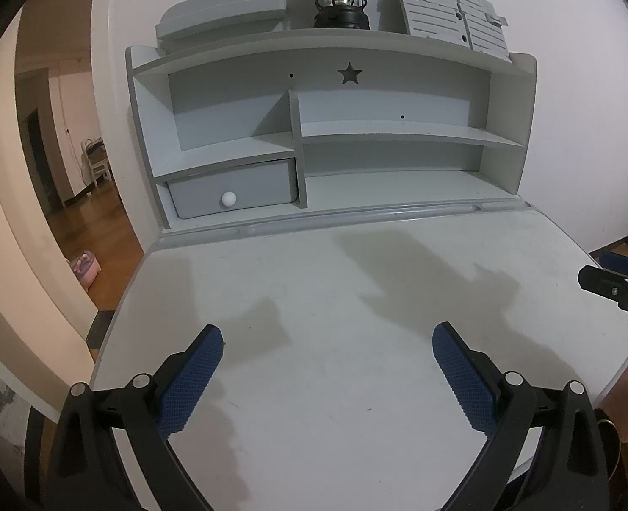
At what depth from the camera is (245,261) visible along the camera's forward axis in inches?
13.26

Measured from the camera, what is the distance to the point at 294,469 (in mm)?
144

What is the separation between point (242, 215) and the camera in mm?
432

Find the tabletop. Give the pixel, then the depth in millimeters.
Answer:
(324, 299), 276 millimeters

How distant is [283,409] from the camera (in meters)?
0.184

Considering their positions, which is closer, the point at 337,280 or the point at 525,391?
the point at 525,391

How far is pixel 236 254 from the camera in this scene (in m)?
0.349

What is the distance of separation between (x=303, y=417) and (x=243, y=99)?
51.9cm

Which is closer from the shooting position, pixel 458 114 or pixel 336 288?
pixel 336 288

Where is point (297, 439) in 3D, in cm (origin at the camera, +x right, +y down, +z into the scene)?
(-1.4, 14.1, 16.3)

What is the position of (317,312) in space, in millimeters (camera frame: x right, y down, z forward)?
(4, 58, 263)

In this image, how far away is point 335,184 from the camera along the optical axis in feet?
1.682

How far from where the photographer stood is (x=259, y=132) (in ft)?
1.568

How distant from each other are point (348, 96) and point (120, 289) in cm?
164.4

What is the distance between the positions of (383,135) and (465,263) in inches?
9.20

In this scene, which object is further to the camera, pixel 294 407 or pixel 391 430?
pixel 294 407

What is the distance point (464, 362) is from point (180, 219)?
0.485 m

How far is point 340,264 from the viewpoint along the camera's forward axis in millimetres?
319
